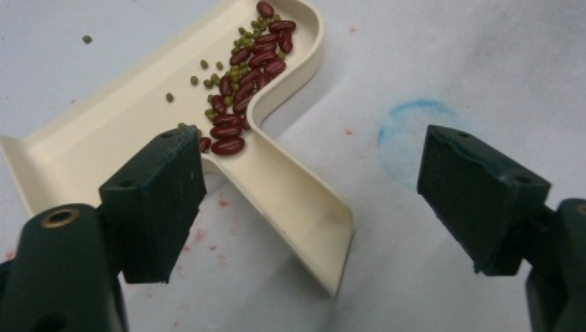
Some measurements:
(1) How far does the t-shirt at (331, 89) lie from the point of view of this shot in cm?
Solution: not in frame
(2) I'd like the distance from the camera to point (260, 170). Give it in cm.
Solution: 15.5 cm
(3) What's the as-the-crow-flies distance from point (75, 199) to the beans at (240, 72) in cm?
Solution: 11.1 cm
